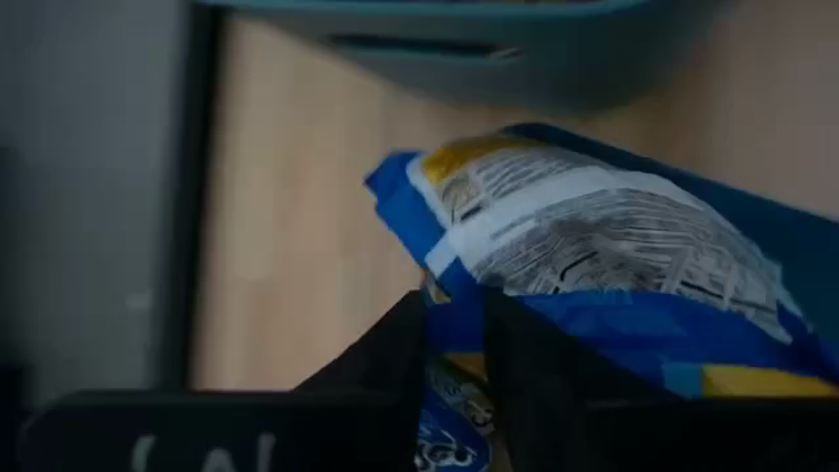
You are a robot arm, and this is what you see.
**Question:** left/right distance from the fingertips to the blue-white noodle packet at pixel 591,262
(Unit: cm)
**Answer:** 3.1 cm right.

